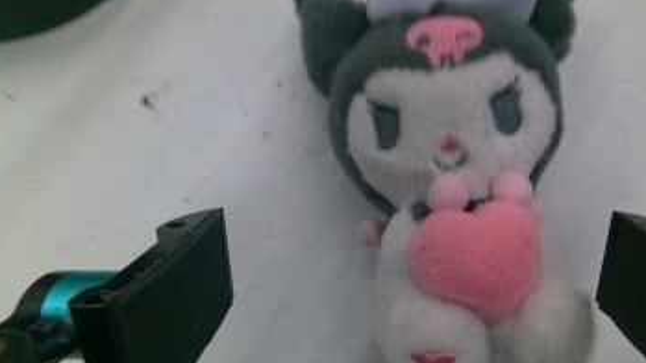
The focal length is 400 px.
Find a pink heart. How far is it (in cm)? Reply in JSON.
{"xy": [476, 250], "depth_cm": 8.4}
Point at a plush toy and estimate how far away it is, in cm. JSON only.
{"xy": [432, 60], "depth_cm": 9.6}
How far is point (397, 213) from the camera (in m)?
0.102
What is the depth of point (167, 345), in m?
0.069
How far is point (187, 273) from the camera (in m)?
0.077
